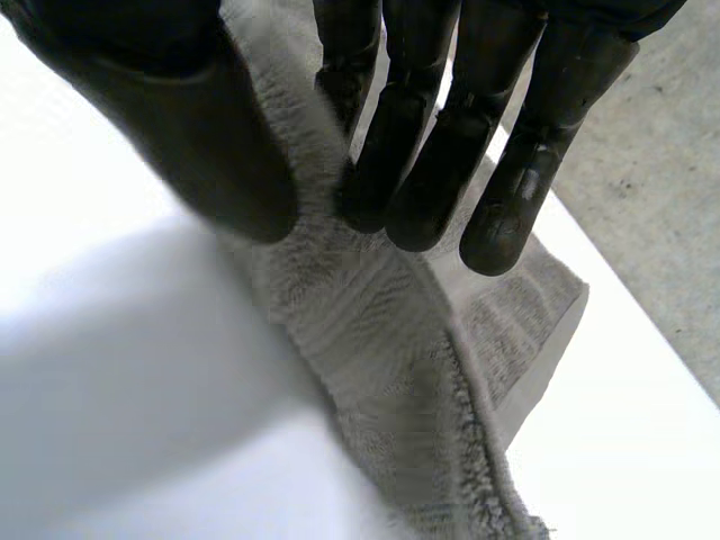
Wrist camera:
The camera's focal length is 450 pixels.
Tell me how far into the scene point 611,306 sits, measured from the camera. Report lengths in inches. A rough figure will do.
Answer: Point 611,306 has a depth from the camera of 20in.
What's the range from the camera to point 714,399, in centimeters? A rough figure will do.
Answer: The depth of point 714,399 is 54cm.
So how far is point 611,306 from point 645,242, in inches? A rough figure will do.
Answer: Point 611,306 and point 645,242 sit about 5in from each other.
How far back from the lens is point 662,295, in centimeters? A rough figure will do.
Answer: Point 662,295 is at a depth of 56cm.
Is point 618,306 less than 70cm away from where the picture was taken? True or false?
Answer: true
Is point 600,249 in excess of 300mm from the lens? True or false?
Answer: true
